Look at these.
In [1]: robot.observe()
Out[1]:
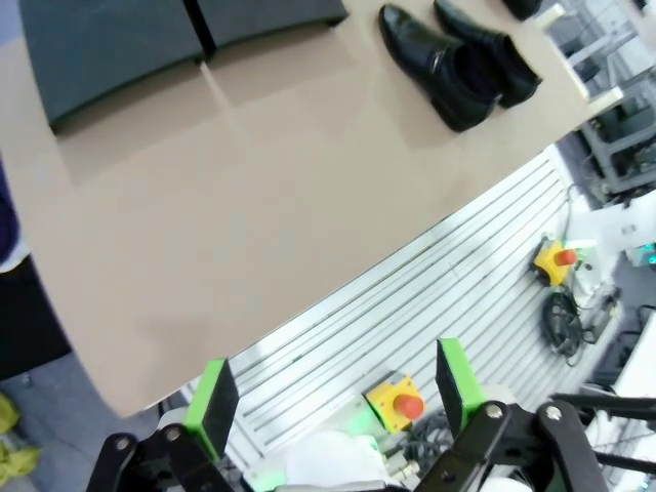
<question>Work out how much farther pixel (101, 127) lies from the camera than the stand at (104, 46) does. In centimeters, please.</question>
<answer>About 6.1 centimetres.</answer>
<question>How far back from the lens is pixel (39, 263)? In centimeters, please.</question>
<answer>About 35.5 centimetres.</answer>
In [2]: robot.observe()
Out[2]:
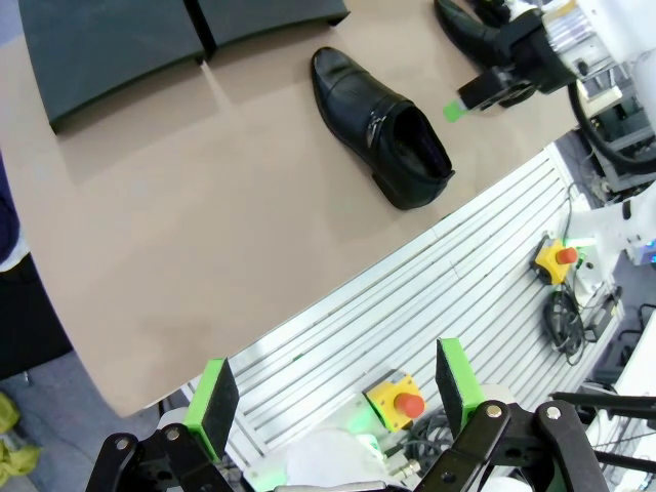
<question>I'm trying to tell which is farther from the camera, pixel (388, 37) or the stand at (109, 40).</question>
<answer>Pixel (388, 37).</answer>
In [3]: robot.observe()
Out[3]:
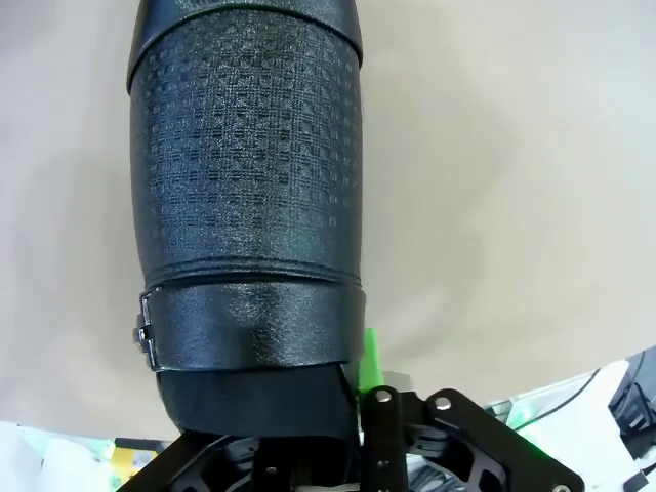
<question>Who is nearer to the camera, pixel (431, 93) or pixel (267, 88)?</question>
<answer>Pixel (267, 88).</answer>
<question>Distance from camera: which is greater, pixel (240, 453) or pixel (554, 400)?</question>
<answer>Pixel (554, 400).</answer>
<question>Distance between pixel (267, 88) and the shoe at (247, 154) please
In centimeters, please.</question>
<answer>About 1.7 centimetres.</answer>
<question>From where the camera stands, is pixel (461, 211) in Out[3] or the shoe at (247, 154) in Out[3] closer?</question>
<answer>The shoe at (247, 154) in Out[3].</answer>
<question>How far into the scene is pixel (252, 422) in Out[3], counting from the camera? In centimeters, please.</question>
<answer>About 8.4 centimetres.</answer>
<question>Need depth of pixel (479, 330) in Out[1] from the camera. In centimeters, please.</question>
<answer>About 70.9 centimetres.</answer>
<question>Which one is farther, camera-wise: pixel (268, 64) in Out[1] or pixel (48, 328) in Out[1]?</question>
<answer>Pixel (48, 328) in Out[1].</answer>
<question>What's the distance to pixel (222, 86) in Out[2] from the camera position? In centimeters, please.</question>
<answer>About 46.5 centimetres.</answer>
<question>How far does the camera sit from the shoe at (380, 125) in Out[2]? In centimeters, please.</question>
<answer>About 44.4 centimetres.</answer>
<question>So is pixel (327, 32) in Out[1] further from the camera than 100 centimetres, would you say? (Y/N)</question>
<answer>N.</answer>
